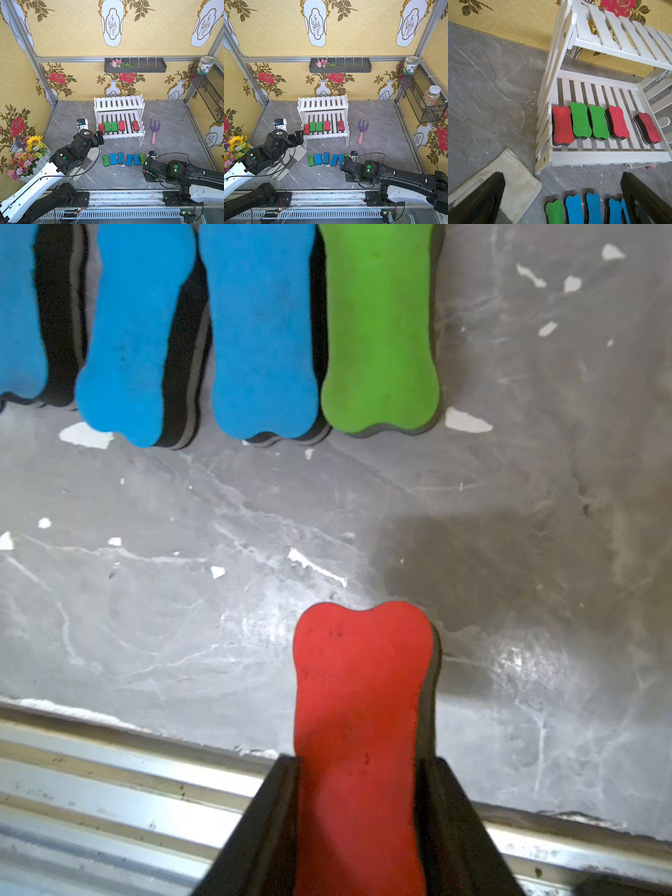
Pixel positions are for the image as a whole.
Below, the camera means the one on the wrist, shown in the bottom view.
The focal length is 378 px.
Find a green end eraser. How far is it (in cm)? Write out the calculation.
Position in the image: (378, 329)
Edges: (328, 329), (431, 328)
Size in pixels = √((431 - 328)² + (329 - 328)²) = 103 px
Real size ≈ 3.1 cm
Distance from the camera = focal length · real size / size in pixels = 378 · 3.1 / 103 = 11.4 cm
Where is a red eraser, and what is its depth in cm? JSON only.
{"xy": [360, 684], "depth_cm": 9.3}
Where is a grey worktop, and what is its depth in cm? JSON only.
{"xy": [618, 487], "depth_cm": 12.7}
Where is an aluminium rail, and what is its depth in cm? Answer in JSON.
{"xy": [37, 746], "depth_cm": 19.5}
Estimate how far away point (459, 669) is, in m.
0.147
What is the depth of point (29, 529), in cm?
17.6
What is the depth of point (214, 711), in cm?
17.2
